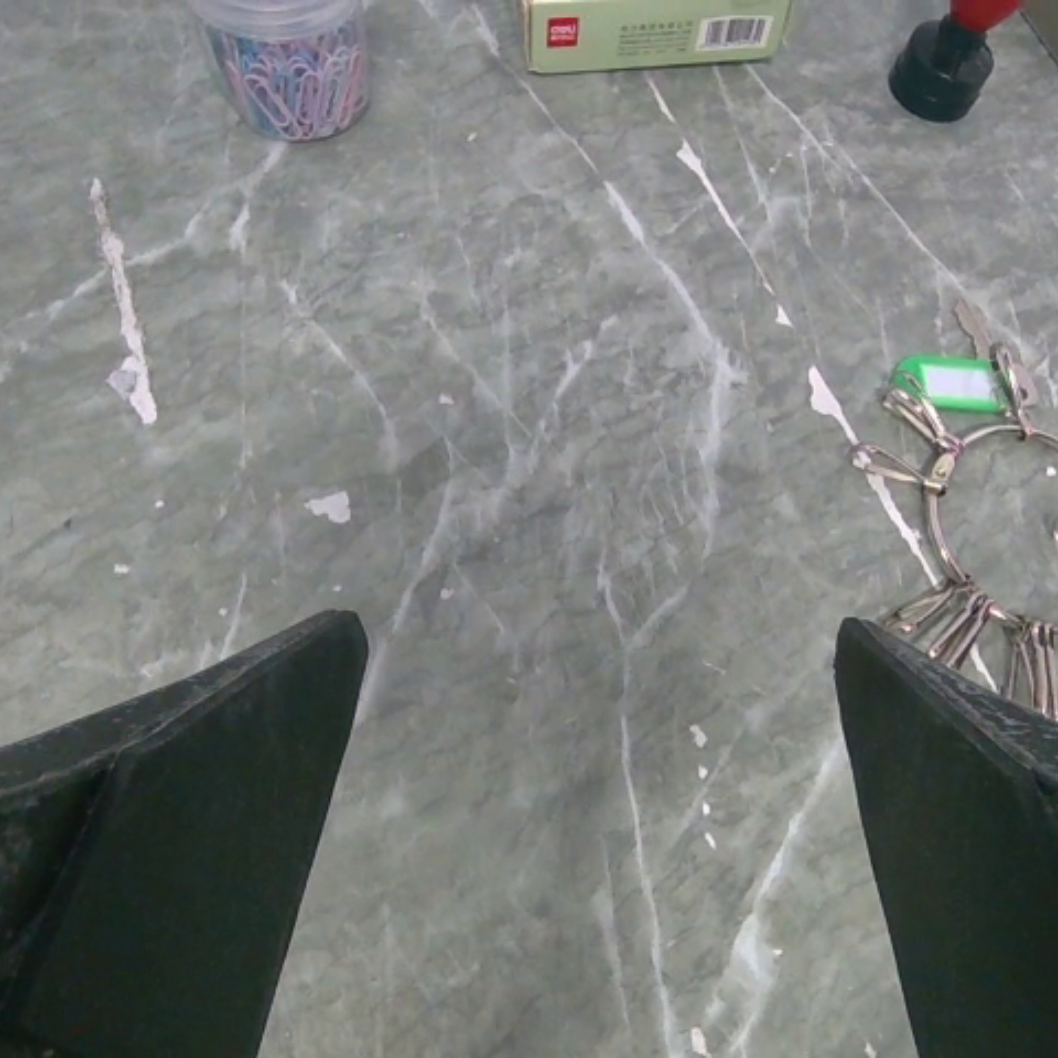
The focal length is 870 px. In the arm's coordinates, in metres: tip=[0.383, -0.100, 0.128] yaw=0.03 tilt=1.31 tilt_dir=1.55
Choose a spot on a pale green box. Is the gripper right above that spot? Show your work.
Pale green box: at (571, 34)
Spot straight below the gripper: (578, 764)
Error right in the image: about -0.014 m
Error up in the image: about 0.283 m
Image right, in the arm's axes = (cos(yaw), sin(yaw)) = (cos(0.03), sin(0.03)) = (1.000, 0.030)
Image up, in the arm's axes = (-sin(yaw), cos(yaw)) = (-0.030, 1.000)
Move = error right * image right + error up * image up = -0.014 * (1.000, 0.030) + 0.283 * (-0.030, 1.000) = (-0.022, 0.283) m
New position = tip + move = (0.383, -0.100) + (-0.022, 0.283) = (0.361, 0.183) m
Length of the move = sqrt((-0.022)^2 + 0.283^2) = 0.284 m
Lined up (within 0.02 m)? 0.284 >= 0.02, so no
